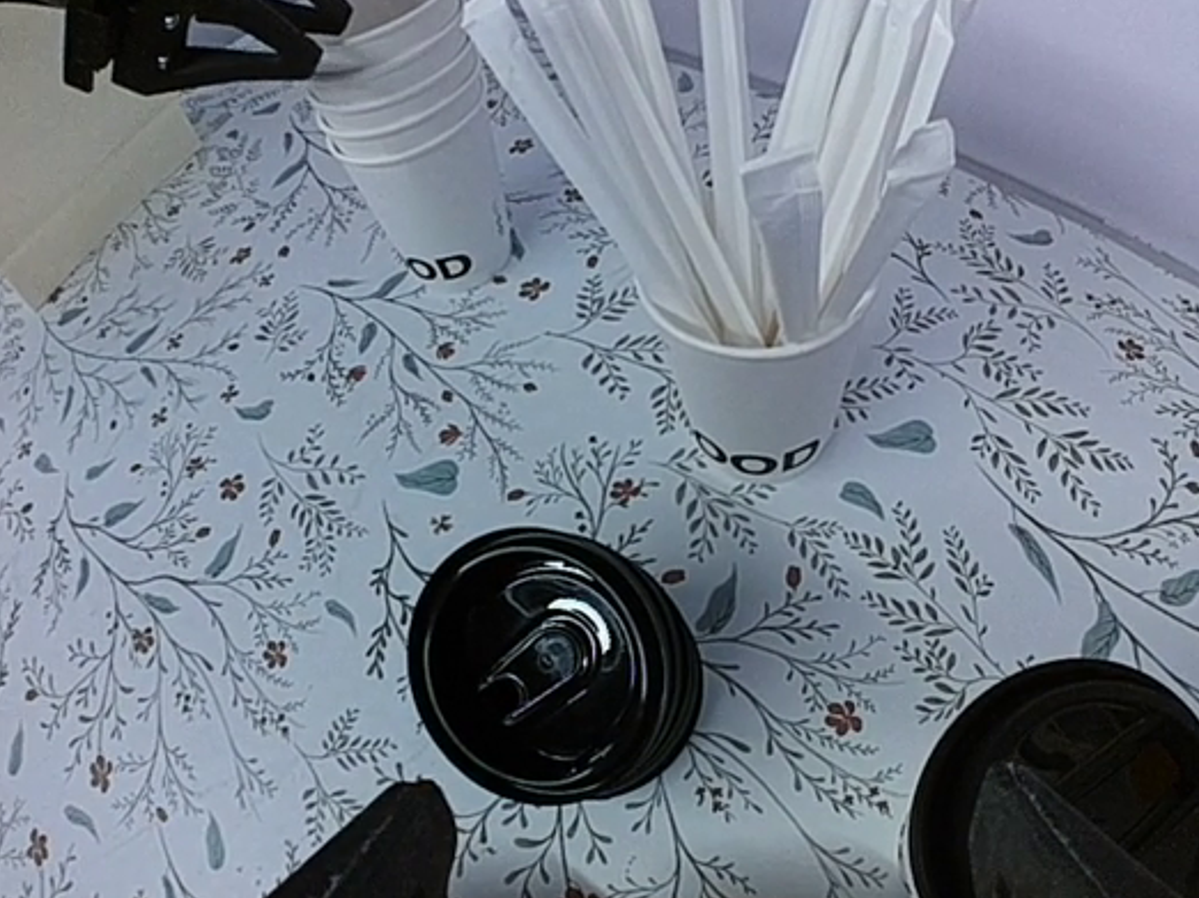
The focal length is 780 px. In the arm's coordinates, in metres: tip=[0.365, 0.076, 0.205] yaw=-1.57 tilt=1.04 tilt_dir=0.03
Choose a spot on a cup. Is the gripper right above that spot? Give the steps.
Cup: pixel (763, 405)
Going straight down, the gripper lands at: (737, 866)
Error right in the picture ≈ 0.017 m
Error up in the picture ≈ 0.154 m
Picture right, in the arm's axes = (cos(yaw), sin(yaw)) = (cos(-1.57), sin(-1.57)) = (0.001, -1.000)
Picture up, in the arm's axes = (-sin(yaw), cos(yaw)) = (1.000, 0.001)
Move = error right * picture right + error up * picture up = 0.017 * (0.001, -1.000) + 0.154 * (1.000, 0.001) = (0.154, -0.017) m
Target = tip + move = (0.365, 0.076) + (0.154, -0.017) = (0.519, 0.059) m
Length of the move = sqrt(0.154^2 + (-0.017)^2) = 0.155 m
Lined up (within 0.02 m)? 0.155 >= 0.02, so no
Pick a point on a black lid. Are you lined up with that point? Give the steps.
Black lid: pixel (547, 667)
Going straight down, the gripper lands at: (737, 866)
Error right in the picture ≈ -0.058 m
Error up in the picture ≈ 0.063 m
Picture right, in the arm's axes = (cos(yaw), sin(yaw)) = (cos(-1.57), sin(-1.57)) = (0.001, -1.000)
Picture up, in the arm's axes = (-sin(yaw), cos(yaw)) = (1.000, 0.001)
Move = error right * picture right + error up * picture up = -0.058 * (0.001, -1.000) + 0.063 * (1.000, 0.001) = (0.063, 0.058) m
Target = tip + move = (0.365, 0.076) + (0.063, 0.058) = (0.428, 0.134) m
Length of the move = sqrt(0.063^2 + 0.058^2) = 0.086 m
Lined up (within 0.02 m)? 0.086 >= 0.02, so no
